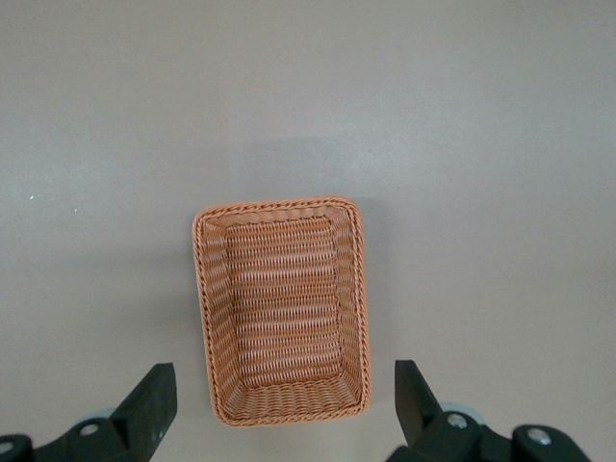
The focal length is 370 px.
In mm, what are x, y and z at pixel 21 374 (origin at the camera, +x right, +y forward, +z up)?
(-476, 609, -235)

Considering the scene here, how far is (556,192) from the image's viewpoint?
0.60 meters

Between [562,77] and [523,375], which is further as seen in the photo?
[523,375]

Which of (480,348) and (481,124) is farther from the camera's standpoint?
(480,348)

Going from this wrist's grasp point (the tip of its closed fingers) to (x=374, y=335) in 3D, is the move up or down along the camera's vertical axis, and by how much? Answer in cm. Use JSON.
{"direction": "down", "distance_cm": 11.1}

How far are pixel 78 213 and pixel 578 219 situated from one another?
2.649 ft

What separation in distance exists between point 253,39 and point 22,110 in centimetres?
37.4

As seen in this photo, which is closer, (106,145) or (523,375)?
(106,145)

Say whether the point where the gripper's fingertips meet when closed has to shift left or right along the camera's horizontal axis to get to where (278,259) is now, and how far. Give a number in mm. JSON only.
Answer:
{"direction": "left", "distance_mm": 40}

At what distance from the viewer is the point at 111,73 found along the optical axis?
56.7 cm

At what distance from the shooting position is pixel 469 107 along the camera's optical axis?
58.1cm

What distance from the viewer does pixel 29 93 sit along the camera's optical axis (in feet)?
1.86

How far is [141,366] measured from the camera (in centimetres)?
61.3

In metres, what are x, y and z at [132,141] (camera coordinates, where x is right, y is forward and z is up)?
(-0.278, 0.578, 0.143)

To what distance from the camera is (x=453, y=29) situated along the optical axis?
568mm

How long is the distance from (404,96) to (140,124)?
41.4 cm

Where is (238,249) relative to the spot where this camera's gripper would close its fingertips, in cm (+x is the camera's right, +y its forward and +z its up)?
(-10.4, 43.1, 3.2)

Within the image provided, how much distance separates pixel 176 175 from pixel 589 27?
2.230 ft

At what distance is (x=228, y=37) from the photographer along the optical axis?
22.21 inches

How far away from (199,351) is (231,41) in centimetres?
49.4

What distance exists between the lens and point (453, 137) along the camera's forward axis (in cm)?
58.5

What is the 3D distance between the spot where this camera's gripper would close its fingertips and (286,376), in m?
0.49

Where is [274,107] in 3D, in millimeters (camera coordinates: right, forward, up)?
(-55, 576, 194)

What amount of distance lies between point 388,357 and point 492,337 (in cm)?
17.8

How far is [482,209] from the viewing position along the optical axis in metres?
0.60
